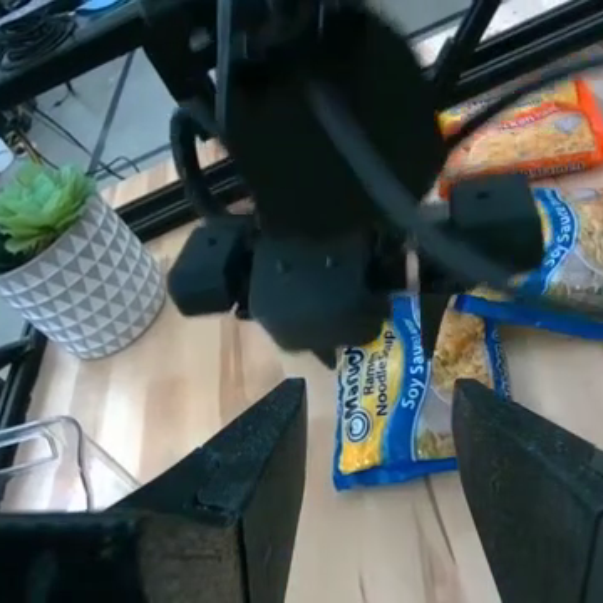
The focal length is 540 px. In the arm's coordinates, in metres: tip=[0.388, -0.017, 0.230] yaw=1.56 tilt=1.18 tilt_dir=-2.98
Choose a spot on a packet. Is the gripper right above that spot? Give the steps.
Packet: at (396, 387)
Spot straight below the gripper: below the picture
Offset right in the picture: about -0.043 m
Offset up in the picture: about 0.153 m
Picture right, in the arm's axes = (cos(yaw), sin(yaw)) = (cos(1.56), sin(1.56)) = (0.011, 1.000)
Picture up, in the arm's axes = (-sin(yaw), cos(yaw)) = (-1.000, 0.011)
Move = offset right * picture right + offset up * picture up = -0.043 * (0.011, 1.000) + 0.153 * (-1.000, 0.011) = (-0.153, -0.041) m
New position = tip + move = (0.388, -0.017) + (-0.153, -0.041) = (0.235, -0.058) m
Length of the move = sqrt((-0.153)^2 + (-0.041)^2) = 0.158 m
Lined up (within 0.02 m)? 0.158 >= 0.02, so no
